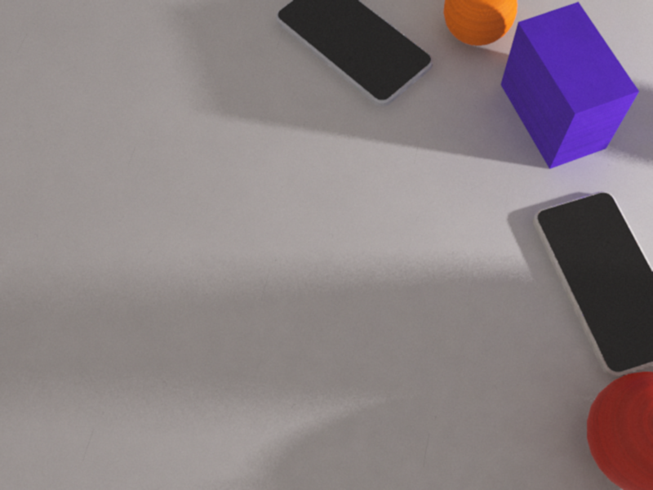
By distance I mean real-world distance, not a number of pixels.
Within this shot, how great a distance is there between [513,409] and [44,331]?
36.2 cm

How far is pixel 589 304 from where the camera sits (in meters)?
0.54

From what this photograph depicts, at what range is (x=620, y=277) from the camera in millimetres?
547

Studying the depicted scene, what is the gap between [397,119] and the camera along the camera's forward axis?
2.046 feet

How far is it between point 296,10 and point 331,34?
0.04m

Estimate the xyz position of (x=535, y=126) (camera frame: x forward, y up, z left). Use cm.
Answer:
(59.4, 9.7, -17.3)

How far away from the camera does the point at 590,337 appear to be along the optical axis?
1.740 feet

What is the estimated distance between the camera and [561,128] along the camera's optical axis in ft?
1.81

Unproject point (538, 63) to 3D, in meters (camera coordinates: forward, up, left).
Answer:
(0.551, 0.139, -0.162)

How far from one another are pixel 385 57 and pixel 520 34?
0.13 m

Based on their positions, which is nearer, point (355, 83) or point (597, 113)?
point (597, 113)

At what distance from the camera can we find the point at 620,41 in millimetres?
645

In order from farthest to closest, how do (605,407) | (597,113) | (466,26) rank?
1. (466,26)
2. (597,113)
3. (605,407)

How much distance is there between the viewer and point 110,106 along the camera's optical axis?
0.65 m

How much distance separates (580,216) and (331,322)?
0.21m

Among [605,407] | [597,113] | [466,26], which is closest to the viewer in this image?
[605,407]

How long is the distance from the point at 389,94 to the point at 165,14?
0.769 feet

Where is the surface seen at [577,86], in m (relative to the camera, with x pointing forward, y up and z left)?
(0.532, 0.117, -0.186)

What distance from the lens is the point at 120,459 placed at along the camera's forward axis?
51.9cm

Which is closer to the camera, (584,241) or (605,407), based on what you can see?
(605,407)

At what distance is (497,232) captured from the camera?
57.6 cm

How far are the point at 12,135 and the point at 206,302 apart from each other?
0.801 ft
